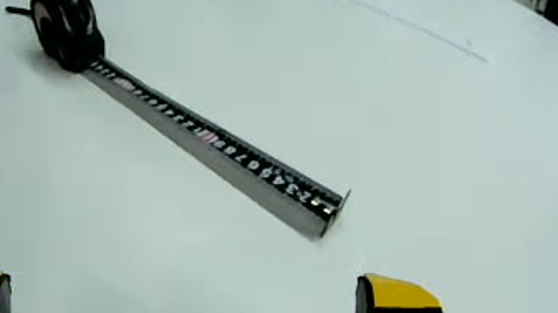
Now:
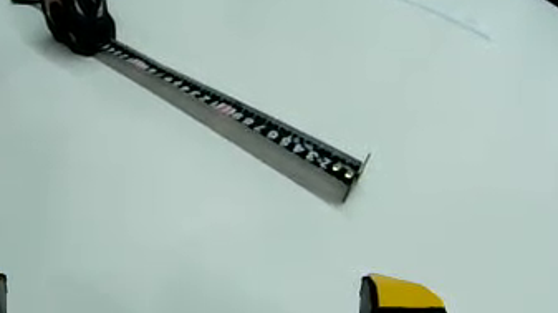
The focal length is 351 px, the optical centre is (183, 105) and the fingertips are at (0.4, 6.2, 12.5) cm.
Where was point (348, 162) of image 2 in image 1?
[328, 197]
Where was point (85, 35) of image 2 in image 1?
[73, 52]
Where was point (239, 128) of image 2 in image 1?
[220, 157]
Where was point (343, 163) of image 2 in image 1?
[323, 197]
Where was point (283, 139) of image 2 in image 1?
[264, 171]
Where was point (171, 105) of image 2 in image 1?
[154, 129]
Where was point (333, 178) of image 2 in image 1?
[312, 213]
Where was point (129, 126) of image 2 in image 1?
[112, 149]
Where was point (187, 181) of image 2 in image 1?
[165, 209]
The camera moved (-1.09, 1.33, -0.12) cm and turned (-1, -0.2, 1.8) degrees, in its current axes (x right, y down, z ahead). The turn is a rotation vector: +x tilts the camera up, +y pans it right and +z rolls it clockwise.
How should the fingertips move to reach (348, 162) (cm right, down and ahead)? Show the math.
In image 1: (328, 197)
Lens distortion: too large to triangulate
Depth ≈ 18.9 cm
Right of the camera ≈ 9.8 cm
Down from the camera ≈ 3.4 cm
Offset = (right, down, depth) − fingertips = (9.8, 3.4, 18.9) − (0.4, 6.2, 12.5) = (9.4, -2.8, 6.4) cm
Between the fingers? no
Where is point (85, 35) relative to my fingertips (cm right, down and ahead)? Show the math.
In image 1: (73, 52)
Lens distortion: small
With the camera's turn undone = (73, 52) rotated by (1, 0.2, -1.8) degrees = (72, 49)
Disparity in y = 49 − 35 = 14 px
Pixels from centre = 49 − 105 = -56 px
Depth = (focal length × move down − pixels from centre × move ahead) ÷ disparity = (351 × 1.33 − (-56) × (-0.12)) ÷ 14 = (466.83 − 6.72) ÷ 14 = 460.11 ÷ 14 = 32.9 cm
Right of the camera ≈ -9.6 cm
Down from the camera ≈ -6.8 cm
Offset = (right, down, depth) − fingertips = (-9.6, -6.8, 32.9) − (0.4, 6.2, 12.5) = (-10.0, -13.0, 20.4) cm
Between the fingers? no
